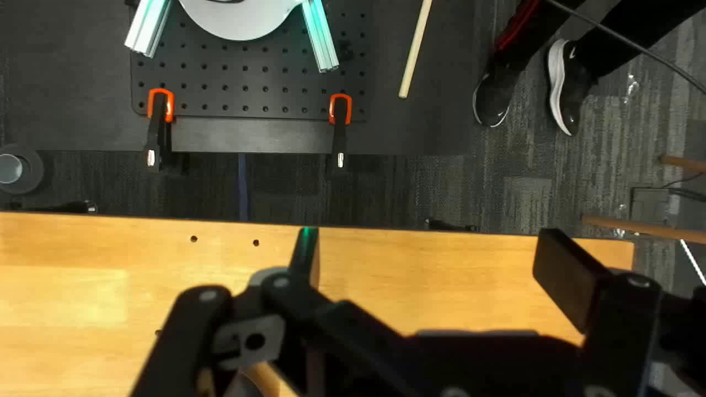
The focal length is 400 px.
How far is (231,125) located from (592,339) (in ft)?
1.757

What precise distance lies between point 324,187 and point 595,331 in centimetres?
131.5

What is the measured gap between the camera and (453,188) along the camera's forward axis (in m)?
1.447

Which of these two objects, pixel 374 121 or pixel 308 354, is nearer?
pixel 308 354

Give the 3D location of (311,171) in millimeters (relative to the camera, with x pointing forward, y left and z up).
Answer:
(1383, 147, 98)

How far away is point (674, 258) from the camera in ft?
5.233

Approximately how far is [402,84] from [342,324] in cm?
52.5

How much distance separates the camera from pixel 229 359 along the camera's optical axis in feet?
0.359

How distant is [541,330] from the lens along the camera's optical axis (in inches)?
23.44

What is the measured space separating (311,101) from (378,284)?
27.1cm

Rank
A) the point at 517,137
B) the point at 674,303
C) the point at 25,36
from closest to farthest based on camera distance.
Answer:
the point at 674,303 < the point at 25,36 < the point at 517,137

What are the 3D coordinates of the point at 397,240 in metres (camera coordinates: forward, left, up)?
(0.564, -0.061, -0.055)

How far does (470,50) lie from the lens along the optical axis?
1.930 ft

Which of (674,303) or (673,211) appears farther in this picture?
(673,211)

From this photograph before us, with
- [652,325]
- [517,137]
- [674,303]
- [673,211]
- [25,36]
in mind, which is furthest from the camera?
[673,211]

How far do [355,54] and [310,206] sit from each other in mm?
870

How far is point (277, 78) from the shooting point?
55.4 cm

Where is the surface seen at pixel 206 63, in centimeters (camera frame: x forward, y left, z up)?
(54.0, 19.7, 18.3)

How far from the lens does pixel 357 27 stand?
1.848 ft

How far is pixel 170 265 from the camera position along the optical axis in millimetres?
530

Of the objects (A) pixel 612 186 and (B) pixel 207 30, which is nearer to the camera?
(B) pixel 207 30

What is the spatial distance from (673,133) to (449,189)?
0.919 m

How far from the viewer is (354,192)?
1404mm
